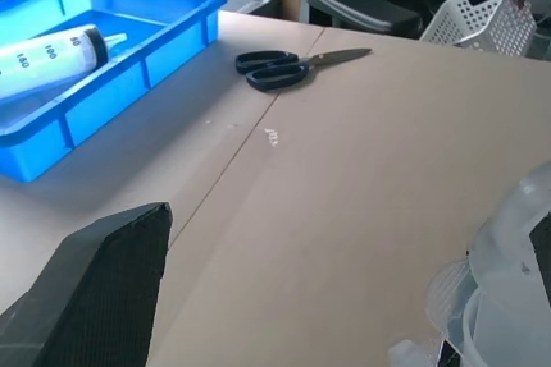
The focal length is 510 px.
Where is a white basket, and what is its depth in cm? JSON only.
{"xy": [497, 26], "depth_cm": 85.9}
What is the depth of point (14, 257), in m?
0.363
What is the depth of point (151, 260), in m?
0.090
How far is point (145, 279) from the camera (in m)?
0.085
